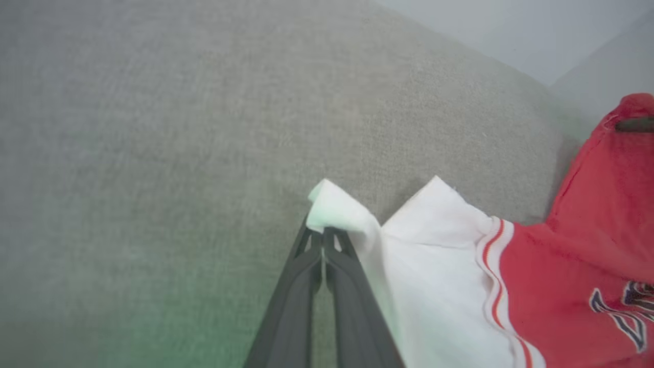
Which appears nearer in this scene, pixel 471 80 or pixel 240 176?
pixel 240 176

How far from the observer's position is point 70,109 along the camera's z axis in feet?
0.45

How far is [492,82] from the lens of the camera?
28.6 centimetres

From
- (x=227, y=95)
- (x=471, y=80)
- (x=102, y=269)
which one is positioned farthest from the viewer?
(x=471, y=80)

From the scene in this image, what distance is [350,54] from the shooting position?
22.1cm

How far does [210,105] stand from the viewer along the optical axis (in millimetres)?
159

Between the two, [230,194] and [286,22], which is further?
[286,22]

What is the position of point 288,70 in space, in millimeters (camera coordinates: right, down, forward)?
(-28, -81, 190)

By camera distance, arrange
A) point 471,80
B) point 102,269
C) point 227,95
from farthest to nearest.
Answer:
1. point 471,80
2. point 227,95
3. point 102,269

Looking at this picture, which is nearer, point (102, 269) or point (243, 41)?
point (102, 269)

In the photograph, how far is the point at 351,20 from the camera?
0.829ft

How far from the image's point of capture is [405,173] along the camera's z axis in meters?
0.17

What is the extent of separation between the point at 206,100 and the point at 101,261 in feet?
0.34

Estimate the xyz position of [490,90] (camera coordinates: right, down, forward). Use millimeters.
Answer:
(182, -96, 272)

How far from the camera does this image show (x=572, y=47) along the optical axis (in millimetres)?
478

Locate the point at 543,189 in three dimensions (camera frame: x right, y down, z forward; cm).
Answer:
(20.0, 1.1, 22.3)

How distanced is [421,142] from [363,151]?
53 millimetres

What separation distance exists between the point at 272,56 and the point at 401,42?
0.483ft

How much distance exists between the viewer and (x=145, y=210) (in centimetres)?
12.4

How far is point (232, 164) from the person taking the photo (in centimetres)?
14.5

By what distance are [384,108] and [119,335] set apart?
206 mm

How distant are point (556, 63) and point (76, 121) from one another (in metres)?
0.77
